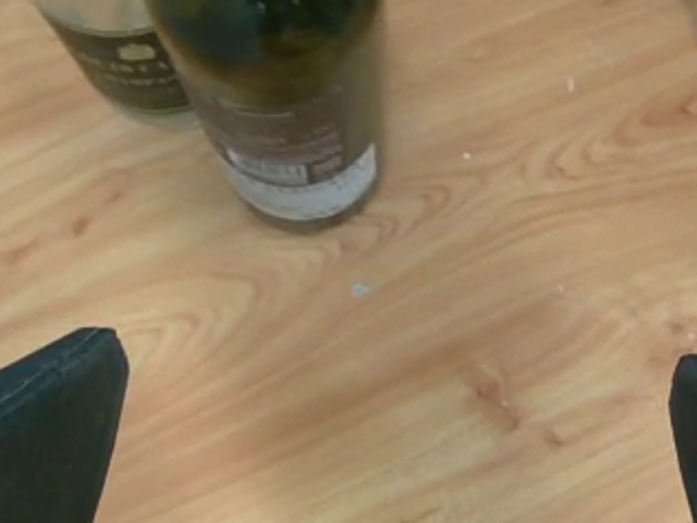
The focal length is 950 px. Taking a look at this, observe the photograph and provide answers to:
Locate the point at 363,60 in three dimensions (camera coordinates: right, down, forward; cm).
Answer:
(0.5, -6.4, 29.9)

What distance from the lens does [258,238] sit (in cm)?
45.2

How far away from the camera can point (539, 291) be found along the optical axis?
44.1 centimetres

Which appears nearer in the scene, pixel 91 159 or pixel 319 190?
pixel 319 190

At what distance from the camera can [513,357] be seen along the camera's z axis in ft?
1.425

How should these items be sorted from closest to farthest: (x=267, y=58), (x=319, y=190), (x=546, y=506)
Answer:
1. (x=267, y=58)
2. (x=319, y=190)
3. (x=546, y=506)

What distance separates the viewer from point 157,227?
1.493 feet

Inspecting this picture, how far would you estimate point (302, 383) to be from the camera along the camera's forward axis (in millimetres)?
435

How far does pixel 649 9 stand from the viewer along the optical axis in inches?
18.60

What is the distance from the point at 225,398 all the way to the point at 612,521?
181 millimetres

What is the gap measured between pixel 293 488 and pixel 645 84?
0.258 m

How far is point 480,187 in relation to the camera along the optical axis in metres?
0.454

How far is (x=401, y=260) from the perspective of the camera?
1.467 ft

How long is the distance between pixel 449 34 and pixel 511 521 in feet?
0.777

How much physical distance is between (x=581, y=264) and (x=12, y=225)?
0.270 m

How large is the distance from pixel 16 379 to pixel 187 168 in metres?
0.347

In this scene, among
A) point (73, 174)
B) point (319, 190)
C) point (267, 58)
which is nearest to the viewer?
point (267, 58)

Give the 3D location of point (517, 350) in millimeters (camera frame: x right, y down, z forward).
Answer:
(78, 41, 435)

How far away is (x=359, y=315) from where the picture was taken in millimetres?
442

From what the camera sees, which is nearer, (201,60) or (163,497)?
(201,60)

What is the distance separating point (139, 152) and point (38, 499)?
361 mm

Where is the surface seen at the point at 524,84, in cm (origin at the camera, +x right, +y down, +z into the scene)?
(8.8, -8.8, 46.5)

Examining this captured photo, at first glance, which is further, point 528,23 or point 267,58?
point 528,23
